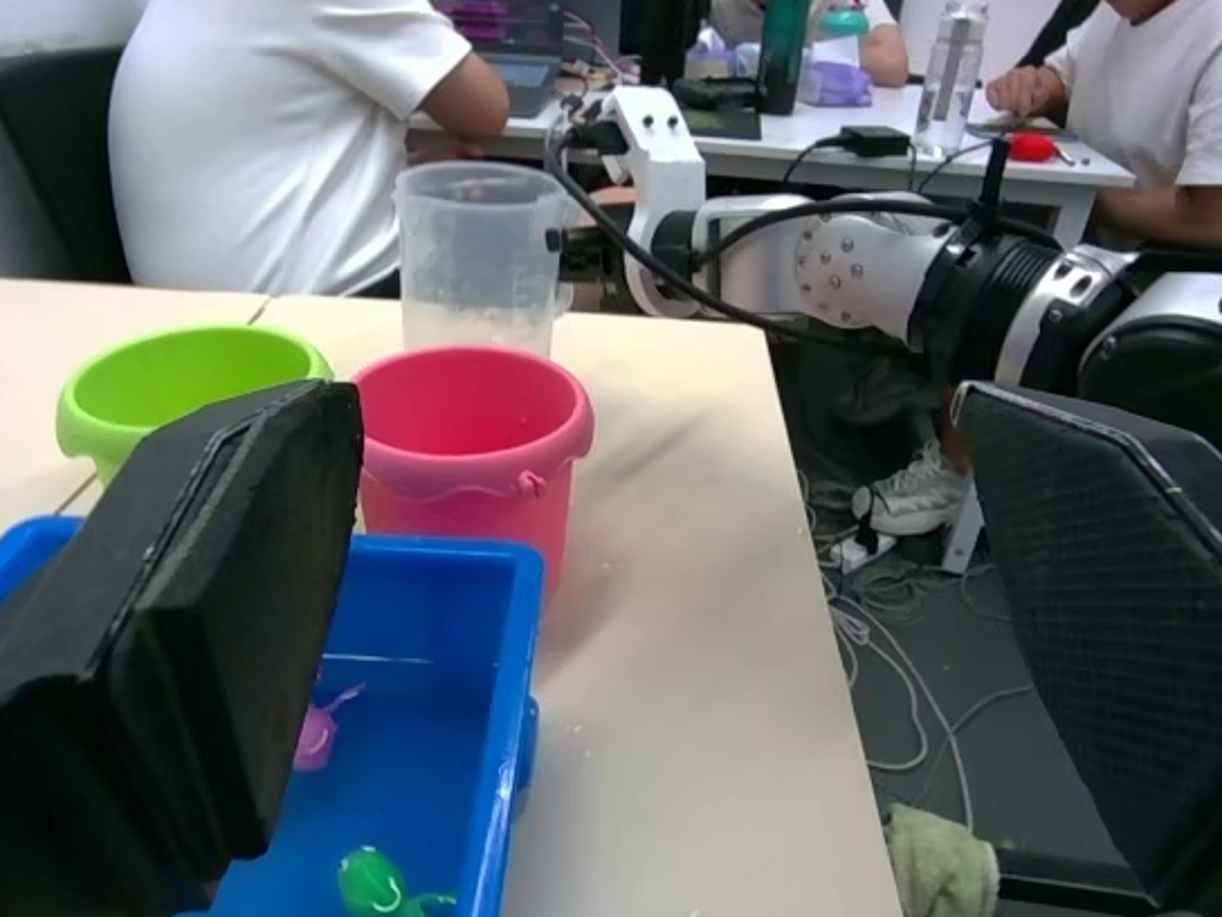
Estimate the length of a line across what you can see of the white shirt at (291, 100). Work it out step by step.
Physical size ~ 32.1 cm
Endpoints: (114, 95), (417, 105)
Size in the image = sqrt((417 - 114)**2 + (105 - 95)**2) = 303 px
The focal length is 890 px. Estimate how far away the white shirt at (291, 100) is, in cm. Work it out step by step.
Depth = focal length * physical size / size in the image = 890 * 32.1 / 303 = 94.3 cm
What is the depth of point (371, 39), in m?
0.914
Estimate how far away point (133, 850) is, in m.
0.063
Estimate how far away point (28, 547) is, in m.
0.310
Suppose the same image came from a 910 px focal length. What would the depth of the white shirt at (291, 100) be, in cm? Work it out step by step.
Depth = focal length * physical size / size in the image = 910 * 32.1 / 303 = 96.4 cm
